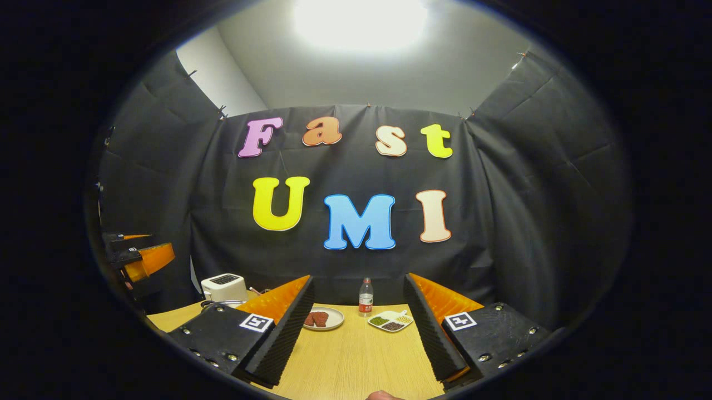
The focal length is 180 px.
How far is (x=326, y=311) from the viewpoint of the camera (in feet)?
2.17

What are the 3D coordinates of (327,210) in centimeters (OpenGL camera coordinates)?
(-14.5, -3.4, -87.6)

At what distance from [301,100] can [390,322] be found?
3048 millimetres

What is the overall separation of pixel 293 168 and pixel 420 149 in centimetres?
74.8

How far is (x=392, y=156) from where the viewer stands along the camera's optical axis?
96.0 centimetres

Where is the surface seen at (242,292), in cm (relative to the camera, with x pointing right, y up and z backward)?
(-52.0, -45.6, -59.1)

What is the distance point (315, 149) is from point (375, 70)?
5.821ft

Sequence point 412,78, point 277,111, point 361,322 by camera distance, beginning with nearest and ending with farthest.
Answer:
point 361,322 < point 277,111 < point 412,78

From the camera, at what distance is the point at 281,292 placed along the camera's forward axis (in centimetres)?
11.0

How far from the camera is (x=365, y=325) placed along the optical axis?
564mm

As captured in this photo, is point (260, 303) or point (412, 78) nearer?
point (260, 303)

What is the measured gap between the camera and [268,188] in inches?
34.84

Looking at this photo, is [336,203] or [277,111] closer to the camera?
[336,203]

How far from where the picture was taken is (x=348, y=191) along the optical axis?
0.90 metres

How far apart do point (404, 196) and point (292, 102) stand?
2.55 meters

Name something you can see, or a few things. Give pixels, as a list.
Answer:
- water bottle [365,296]

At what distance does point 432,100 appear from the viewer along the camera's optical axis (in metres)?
2.03

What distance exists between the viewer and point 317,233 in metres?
0.84
